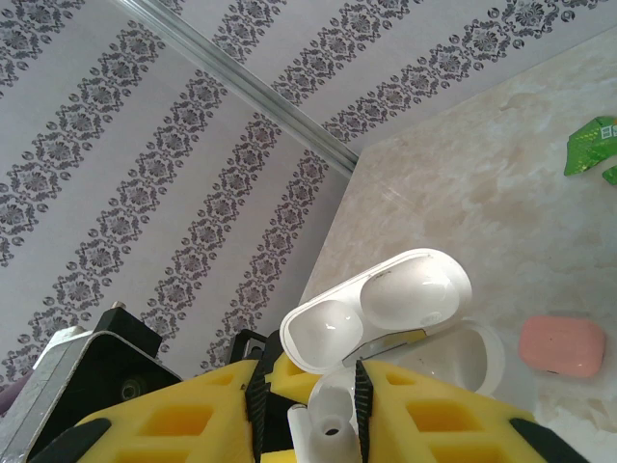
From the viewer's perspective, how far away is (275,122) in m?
0.801

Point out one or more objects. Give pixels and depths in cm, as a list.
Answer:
- crinkly green packet (590,145): 36.7 cm
- closed salmon-pink case (561,345): 28.9 cm
- marbled counter (464,194): 49.7 cm

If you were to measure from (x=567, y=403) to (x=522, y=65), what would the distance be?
0.443 metres

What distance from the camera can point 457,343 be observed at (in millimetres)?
94

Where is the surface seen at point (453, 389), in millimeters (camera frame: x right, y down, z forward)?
(28, 30, 73)

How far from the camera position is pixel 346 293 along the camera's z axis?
10.7 centimetres

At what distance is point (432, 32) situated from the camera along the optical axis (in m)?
0.529

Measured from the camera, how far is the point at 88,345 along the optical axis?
0.107m

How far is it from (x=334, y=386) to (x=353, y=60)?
0.617m

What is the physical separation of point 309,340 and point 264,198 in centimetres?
66.9

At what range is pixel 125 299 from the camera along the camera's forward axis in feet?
2.043

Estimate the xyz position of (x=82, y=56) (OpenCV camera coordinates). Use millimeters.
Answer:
(-379, -300, 629)

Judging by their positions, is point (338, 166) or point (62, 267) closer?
point (62, 267)

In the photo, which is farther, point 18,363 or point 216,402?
point 18,363

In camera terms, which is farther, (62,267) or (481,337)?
(62,267)

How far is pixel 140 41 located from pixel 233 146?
244 mm

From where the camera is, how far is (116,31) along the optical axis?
2.165 ft

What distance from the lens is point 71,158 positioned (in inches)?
23.82
